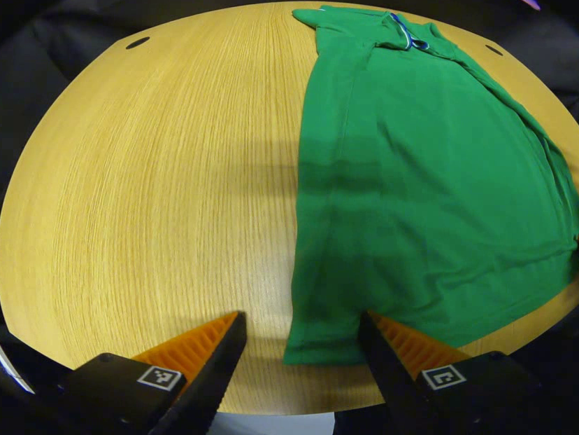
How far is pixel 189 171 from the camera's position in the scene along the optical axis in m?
0.142

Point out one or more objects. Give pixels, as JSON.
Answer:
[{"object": "round pale wooden counter", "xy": [147, 203]}, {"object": "green short-sleeved polo shirt", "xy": [426, 197]}]

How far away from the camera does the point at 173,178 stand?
0.143m

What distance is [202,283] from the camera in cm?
12.6

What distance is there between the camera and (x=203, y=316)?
12.2 cm

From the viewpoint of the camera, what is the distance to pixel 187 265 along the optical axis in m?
0.129

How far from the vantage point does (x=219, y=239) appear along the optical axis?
132 mm

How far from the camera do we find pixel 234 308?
123 millimetres

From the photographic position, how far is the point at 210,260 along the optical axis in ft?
0.423

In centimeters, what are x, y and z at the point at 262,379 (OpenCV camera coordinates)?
(-2.2, 12.0, 11.0)

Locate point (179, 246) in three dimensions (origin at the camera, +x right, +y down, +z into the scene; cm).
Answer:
(-7.2, 2.1, 13.2)
